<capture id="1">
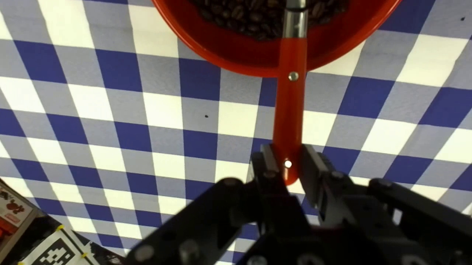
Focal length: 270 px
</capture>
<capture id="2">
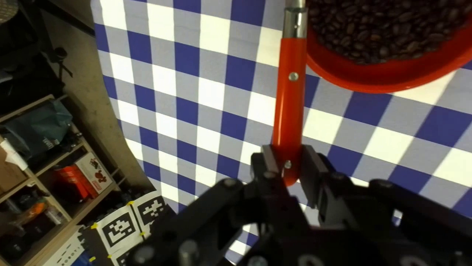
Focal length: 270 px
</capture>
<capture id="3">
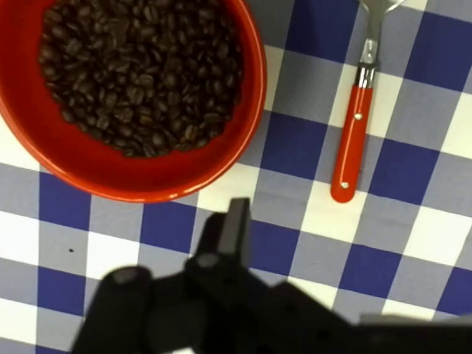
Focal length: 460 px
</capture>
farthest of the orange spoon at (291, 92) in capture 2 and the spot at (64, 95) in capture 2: the spot at (64, 95) in capture 2
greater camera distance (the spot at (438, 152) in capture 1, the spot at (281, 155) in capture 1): the spot at (438, 152) in capture 1
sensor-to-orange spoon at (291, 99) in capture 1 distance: 15.3 centimetres
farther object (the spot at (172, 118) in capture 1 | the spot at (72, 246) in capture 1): the spot at (72, 246) in capture 1
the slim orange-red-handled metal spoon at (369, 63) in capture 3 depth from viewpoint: 28.5 centimetres
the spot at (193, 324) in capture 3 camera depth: 11.6 centimetres
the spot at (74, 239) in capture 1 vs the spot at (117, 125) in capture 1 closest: the spot at (117, 125) in capture 1
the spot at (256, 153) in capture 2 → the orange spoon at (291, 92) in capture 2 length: 4.1 centimetres
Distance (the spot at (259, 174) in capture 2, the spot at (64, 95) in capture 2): 194.4 centimetres
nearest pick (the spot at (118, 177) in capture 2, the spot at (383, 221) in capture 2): the spot at (383, 221) in capture 2
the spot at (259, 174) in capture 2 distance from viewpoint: 13.3 centimetres
